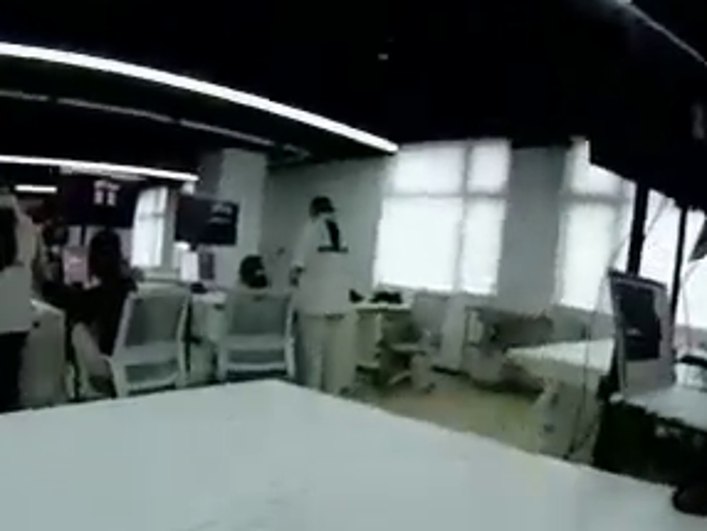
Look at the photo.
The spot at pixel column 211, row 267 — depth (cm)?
Maybe 399.2 cm.
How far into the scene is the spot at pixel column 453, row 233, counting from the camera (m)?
Looks like 5.572 m.
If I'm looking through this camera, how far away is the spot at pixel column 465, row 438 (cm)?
About 91.7 cm.
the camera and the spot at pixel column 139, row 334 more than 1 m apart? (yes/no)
Yes
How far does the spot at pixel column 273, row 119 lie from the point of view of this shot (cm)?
The depth is 615.7 cm.
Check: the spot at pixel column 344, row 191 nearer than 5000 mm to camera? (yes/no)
No
